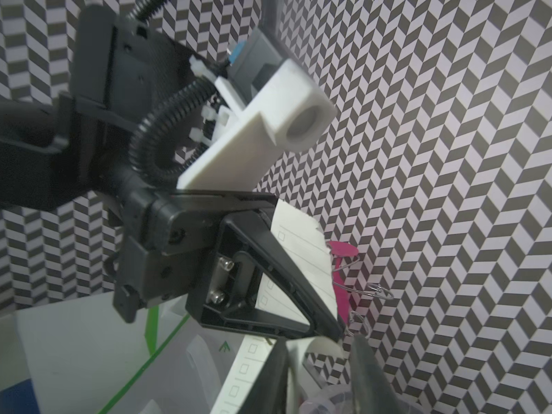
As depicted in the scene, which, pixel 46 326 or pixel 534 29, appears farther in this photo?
pixel 46 326

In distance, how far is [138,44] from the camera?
157 millimetres

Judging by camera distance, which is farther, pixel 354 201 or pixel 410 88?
pixel 354 201

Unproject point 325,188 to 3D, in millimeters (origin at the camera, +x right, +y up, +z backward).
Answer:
(125, 41, -554)

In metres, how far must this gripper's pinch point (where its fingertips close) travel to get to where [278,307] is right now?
0.037

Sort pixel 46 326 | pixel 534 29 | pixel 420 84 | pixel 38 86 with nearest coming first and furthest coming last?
1. pixel 534 29
2. pixel 420 84
3. pixel 38 86
4. pixel 46 326

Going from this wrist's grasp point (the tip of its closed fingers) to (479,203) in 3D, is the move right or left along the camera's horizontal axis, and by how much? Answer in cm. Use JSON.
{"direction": "right", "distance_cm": 29.2}

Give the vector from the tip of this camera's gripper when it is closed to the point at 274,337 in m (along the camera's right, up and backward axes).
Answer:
(-0.014, -0.012, -0.032)

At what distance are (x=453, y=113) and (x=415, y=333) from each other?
355 mm

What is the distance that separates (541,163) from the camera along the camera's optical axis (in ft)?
0.846

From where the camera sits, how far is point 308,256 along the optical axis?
4.66 inches

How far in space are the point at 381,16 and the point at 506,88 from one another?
0.275 m

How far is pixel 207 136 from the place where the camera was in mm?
148

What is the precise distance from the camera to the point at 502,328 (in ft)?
0.907

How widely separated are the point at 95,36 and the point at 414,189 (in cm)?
42.8

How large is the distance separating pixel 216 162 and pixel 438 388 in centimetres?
47.1

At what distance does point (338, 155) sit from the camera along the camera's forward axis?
1.719ft

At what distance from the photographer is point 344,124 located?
20.19 inches

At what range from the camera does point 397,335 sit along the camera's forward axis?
0.396m

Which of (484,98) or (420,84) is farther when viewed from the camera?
(420,84)

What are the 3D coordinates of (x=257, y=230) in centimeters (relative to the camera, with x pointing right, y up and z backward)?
(-0.9, -1.2, -12.8)

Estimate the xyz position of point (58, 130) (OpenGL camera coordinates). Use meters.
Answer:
(-0.133, 0.044, -0.167)

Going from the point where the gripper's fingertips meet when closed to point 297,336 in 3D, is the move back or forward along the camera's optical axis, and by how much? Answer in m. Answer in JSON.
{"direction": "forward", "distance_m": 0.025}

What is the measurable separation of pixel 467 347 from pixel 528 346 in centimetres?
7.3

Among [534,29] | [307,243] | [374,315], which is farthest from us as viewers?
[374,315]

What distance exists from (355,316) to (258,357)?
0.422 meters

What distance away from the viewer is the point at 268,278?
0.423 feet
